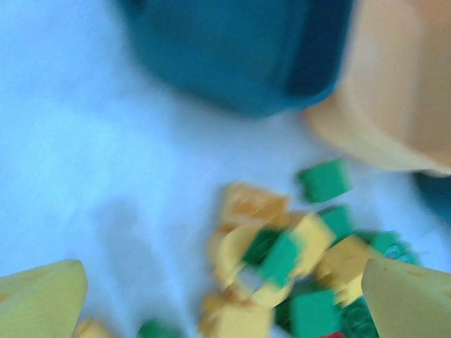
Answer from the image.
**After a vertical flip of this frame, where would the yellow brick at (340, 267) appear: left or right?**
right

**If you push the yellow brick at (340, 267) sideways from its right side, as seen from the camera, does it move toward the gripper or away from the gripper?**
toward the gripper

